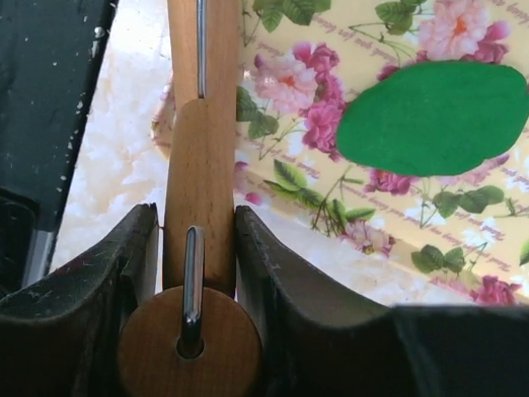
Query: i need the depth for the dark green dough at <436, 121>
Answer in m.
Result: Around 0.223 m
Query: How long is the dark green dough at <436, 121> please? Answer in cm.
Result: Around 8.9 cm
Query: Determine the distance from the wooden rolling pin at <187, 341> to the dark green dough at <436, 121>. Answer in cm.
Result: Around 19.2 cm
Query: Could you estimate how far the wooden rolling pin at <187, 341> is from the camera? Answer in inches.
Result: Around 3.4 in
